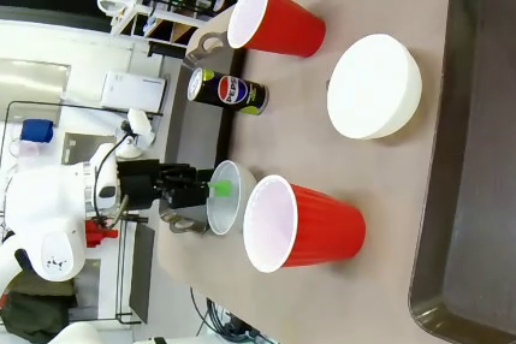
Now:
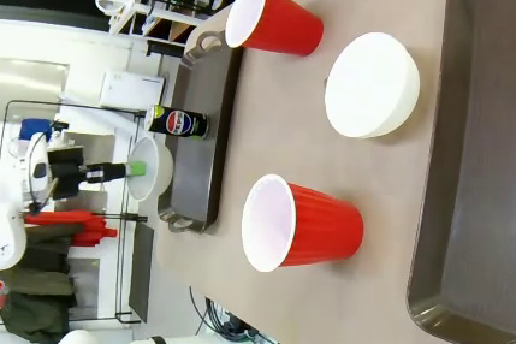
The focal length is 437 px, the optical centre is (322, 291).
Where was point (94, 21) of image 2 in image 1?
[95, 21]
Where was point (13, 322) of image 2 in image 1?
[13, 323]
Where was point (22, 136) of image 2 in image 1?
[23, 137]
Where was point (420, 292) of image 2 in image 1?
[421, 293]
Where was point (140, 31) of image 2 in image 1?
[141, 32]
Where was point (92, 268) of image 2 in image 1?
[92, 269]
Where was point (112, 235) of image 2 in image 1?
[113, 235]
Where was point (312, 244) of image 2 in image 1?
[314, 245]
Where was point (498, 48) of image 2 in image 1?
[500, 50]
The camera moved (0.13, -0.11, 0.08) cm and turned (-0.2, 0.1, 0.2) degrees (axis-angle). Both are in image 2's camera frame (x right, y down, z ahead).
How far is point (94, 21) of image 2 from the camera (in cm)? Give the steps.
In image 1: (95, 21)
Lens distortion: too large to triangulate
Estimated depth ≈ 277.5 cm
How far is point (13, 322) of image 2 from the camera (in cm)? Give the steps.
In image 1: (13, 323)
Lens distortion: too large to triangulate
Estimated depth ≈ 332.2 cm
